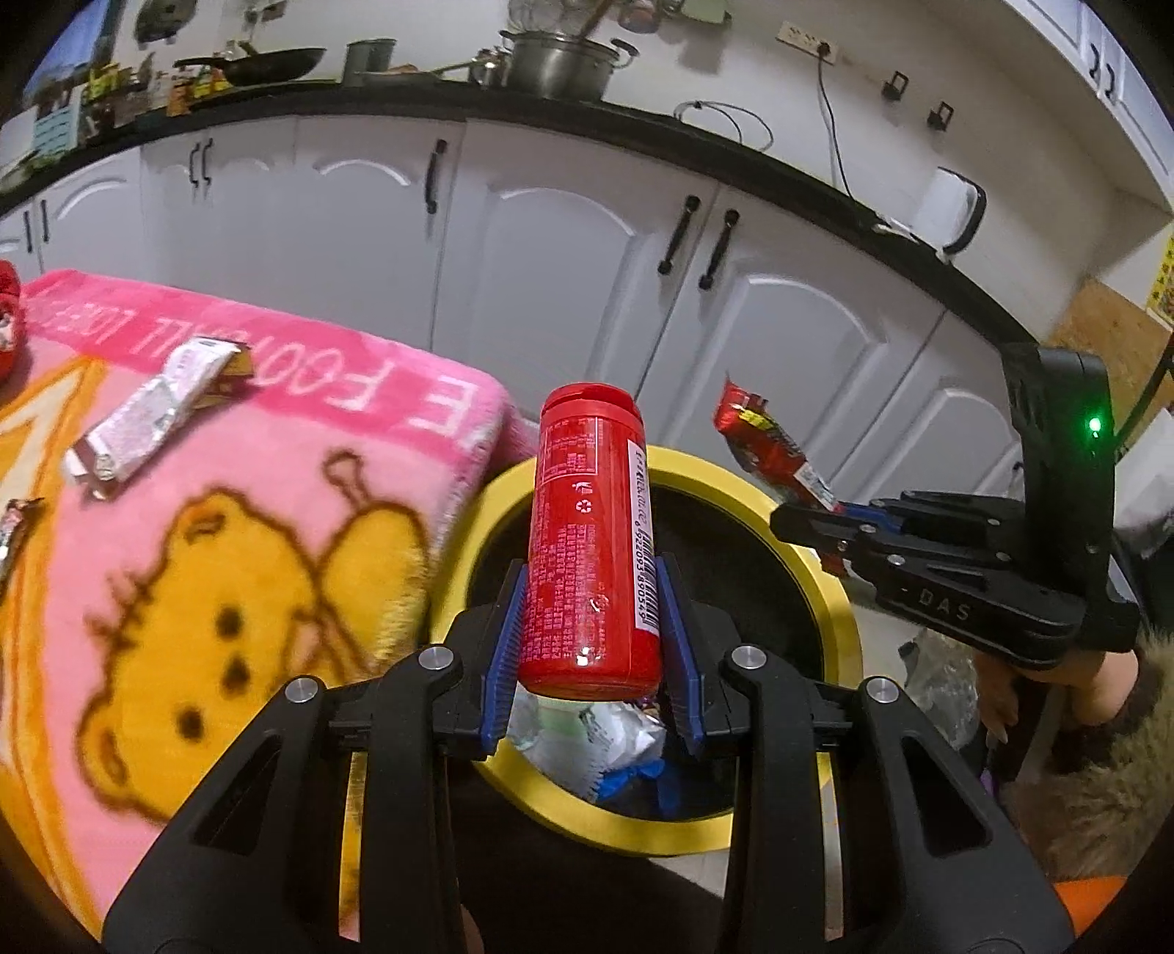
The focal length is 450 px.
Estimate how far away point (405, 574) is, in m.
0.17
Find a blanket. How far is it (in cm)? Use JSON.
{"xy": [279, 541], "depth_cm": 15.5}
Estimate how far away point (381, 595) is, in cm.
15.9
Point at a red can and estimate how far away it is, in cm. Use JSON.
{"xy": [588, 627], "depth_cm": 9.2}
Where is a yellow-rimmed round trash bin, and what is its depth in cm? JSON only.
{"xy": [711, 518], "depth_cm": 34.0}
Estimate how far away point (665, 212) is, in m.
0.55
